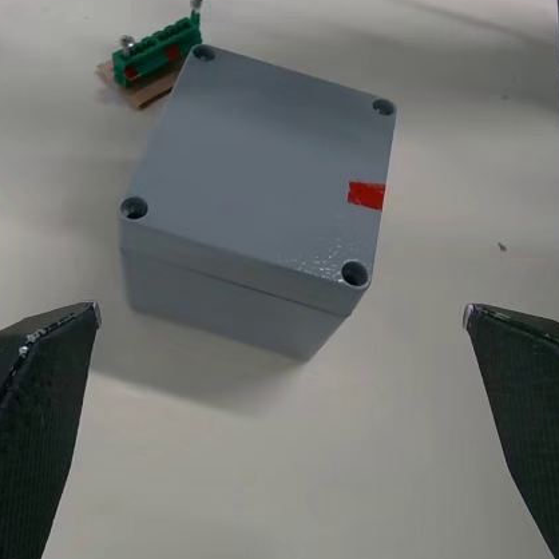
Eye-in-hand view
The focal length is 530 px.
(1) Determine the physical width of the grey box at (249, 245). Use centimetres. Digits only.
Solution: 7.1
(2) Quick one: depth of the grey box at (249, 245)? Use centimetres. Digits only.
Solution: 14.3
